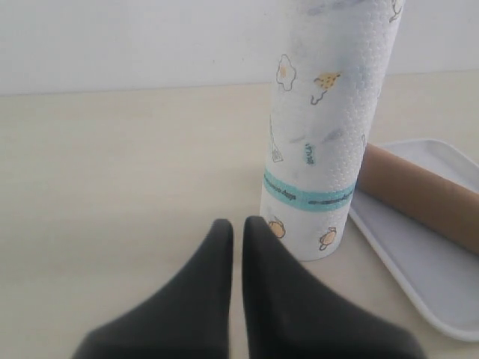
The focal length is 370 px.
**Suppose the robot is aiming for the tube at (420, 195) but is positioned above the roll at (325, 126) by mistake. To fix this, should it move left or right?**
Right

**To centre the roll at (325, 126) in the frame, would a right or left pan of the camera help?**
Right

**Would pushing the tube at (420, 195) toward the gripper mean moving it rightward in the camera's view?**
No

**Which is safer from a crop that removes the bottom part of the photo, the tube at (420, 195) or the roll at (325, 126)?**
The roll

